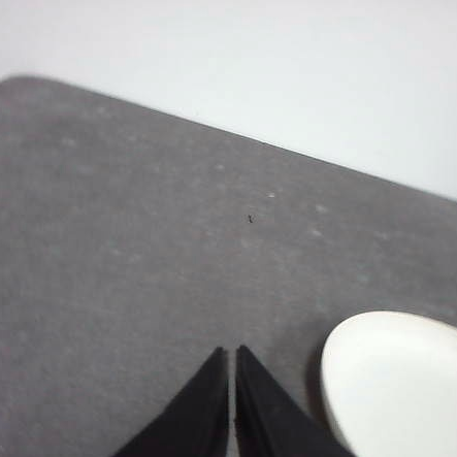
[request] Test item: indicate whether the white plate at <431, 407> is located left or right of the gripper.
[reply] Right
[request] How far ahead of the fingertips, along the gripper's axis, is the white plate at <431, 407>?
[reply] Roughly 161 mm
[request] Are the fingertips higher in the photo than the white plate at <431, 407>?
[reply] Yes
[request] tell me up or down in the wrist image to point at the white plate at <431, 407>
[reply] Down
